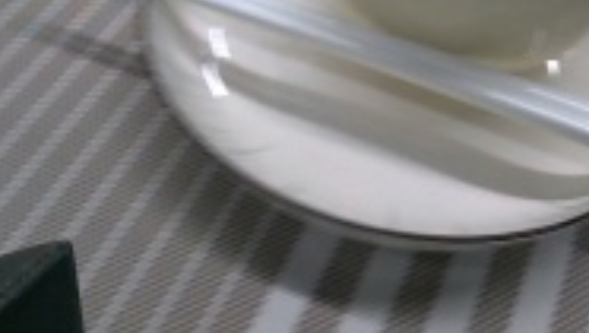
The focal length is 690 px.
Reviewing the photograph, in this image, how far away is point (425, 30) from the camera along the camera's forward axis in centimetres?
20.3

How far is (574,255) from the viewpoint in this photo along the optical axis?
20.8 cm

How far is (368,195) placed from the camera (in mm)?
211

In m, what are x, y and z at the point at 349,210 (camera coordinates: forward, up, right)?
(0.203, -0.013, 0.017)

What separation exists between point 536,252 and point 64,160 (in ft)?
0.503

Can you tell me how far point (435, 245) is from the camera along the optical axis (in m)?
0.178

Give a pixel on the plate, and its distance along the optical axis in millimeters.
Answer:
(242, 115), 229 millimeters

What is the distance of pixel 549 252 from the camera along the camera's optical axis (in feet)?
0.685

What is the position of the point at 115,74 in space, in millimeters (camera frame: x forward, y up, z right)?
(253, 32, -62)

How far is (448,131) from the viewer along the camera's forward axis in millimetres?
230

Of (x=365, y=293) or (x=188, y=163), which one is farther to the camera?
(x=188, y=163)

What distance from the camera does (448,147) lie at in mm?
226

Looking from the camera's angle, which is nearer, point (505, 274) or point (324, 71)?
point (505, 274)

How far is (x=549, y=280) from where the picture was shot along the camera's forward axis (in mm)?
202

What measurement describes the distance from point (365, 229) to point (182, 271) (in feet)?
0.196

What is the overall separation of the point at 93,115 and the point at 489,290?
0.468 feet

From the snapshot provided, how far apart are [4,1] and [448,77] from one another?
0.567 ft
